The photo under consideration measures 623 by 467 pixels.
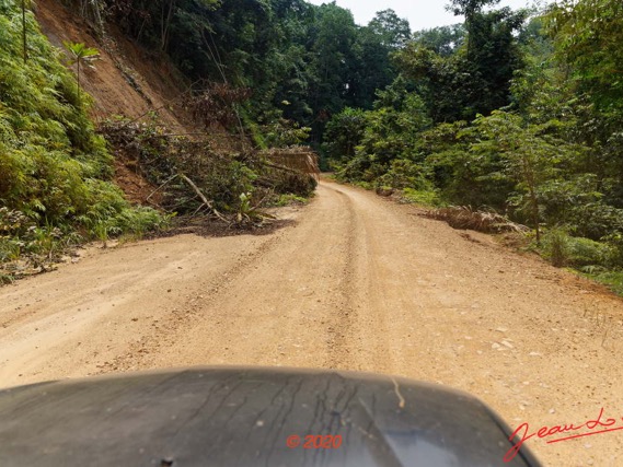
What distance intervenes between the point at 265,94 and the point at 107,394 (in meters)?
31.9

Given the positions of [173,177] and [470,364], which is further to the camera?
[173,177]

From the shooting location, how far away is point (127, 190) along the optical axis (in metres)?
9.76

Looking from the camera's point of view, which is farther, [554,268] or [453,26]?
[453,26]

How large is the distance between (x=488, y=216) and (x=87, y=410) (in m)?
10.7

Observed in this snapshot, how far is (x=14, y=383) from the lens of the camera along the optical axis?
2838 mm

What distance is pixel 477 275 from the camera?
561 centimetres

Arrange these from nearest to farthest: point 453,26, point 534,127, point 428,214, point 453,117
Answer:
point 534,127 < point 428,214 < point 453,117 < point 453,26

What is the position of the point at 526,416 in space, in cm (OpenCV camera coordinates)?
(136, 116, 244)

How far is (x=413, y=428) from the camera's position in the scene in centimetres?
99

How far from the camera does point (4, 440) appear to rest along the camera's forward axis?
96 cm

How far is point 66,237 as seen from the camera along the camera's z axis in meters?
6.87

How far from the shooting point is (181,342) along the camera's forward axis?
348cm

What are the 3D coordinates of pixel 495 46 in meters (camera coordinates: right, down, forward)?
(11.17, -11.37, 23.36)

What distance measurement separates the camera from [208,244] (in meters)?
7.54

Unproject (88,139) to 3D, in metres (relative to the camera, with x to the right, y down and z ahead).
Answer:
(-5.53, -2.33, 9.56)

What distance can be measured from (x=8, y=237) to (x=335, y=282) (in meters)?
5.06

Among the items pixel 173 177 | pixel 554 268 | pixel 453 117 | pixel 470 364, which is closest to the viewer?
pixel 470 364

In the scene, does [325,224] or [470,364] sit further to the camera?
[325,224]

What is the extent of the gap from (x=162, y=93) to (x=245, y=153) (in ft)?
29.3

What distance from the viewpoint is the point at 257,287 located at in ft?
16.5

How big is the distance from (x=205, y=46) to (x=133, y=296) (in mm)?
20945

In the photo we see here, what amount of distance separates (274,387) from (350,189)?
2249cm
